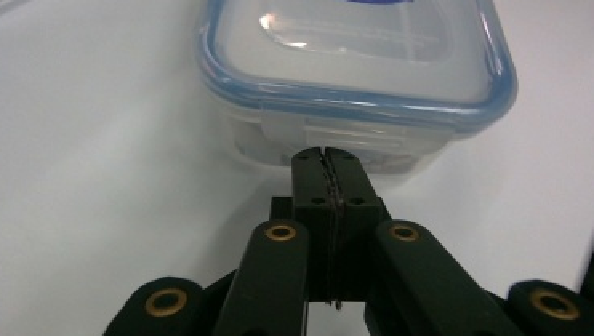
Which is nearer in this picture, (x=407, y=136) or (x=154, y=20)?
(x=407, y=136)

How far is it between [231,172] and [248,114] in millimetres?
38

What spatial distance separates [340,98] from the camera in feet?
0.320

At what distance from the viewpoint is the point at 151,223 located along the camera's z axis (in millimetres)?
121

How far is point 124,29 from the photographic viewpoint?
160 mm

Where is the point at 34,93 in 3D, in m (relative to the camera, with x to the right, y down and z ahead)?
(-0.108, -0.031, 0.139)

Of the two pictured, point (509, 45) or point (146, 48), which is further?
point (509, 45)

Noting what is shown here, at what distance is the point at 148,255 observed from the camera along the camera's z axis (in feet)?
0.380

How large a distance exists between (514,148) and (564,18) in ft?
0.344

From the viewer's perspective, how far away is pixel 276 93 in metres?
0.097

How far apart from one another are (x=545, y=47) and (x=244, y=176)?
17.5cm

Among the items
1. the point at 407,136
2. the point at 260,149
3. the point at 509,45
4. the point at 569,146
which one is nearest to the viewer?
the point at 407,136

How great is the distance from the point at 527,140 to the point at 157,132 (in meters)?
0.159

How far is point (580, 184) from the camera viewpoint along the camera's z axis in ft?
0.484

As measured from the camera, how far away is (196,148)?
0.136 m

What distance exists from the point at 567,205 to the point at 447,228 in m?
0.054

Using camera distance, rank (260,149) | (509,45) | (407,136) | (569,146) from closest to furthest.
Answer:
(407,136) < (260,149) < (569,146) < (509,45)

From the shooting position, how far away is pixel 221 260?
11.8cm

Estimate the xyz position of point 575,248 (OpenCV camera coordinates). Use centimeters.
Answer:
(10.6, 3.1, 13.4)

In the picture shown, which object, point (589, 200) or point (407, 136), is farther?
point (589, 200)

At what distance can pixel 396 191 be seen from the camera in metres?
0.135

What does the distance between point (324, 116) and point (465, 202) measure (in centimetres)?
7.6

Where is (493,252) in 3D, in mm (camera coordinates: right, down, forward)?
(73, 31, 130)
